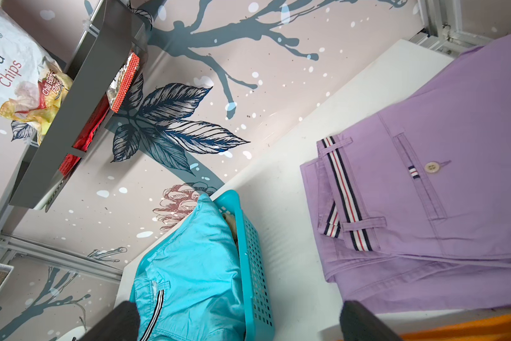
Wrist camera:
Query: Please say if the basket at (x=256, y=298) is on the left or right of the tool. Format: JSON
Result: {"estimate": "right"}
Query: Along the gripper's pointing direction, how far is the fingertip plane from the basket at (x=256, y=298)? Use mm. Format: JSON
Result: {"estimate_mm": 143}
